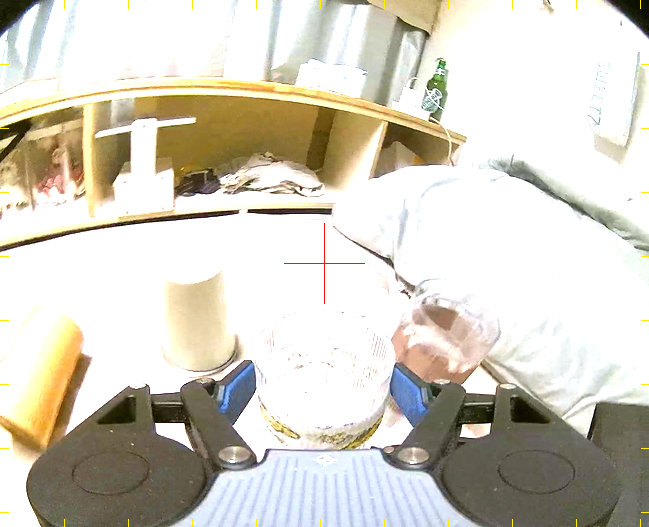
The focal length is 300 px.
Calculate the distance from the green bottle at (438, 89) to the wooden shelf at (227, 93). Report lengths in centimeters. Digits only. 73
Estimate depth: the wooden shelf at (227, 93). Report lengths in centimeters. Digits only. 47
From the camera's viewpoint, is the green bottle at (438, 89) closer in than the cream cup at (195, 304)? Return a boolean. false
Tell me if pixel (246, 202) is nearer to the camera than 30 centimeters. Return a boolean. false
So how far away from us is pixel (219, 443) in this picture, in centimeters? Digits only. 7
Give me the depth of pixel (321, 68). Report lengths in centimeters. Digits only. 64
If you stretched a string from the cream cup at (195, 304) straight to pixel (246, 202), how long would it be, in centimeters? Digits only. 49
